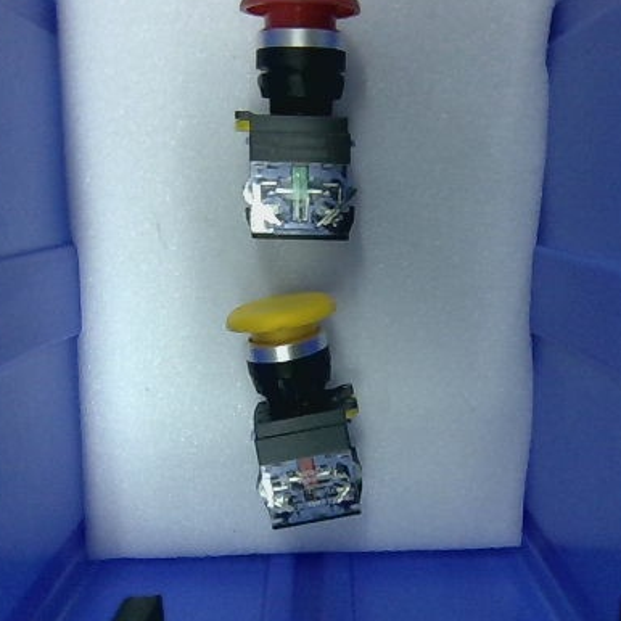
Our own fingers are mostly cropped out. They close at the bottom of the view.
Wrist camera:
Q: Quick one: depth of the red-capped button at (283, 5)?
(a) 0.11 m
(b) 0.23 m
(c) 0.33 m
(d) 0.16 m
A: b
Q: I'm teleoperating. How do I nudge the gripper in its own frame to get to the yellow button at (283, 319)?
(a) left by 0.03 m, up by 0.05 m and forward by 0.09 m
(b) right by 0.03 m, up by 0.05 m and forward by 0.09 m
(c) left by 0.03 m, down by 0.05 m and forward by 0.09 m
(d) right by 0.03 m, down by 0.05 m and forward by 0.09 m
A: a
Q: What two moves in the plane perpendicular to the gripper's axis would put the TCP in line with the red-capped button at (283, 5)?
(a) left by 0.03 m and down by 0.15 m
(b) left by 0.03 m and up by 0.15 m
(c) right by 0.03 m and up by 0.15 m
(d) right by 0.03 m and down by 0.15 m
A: b
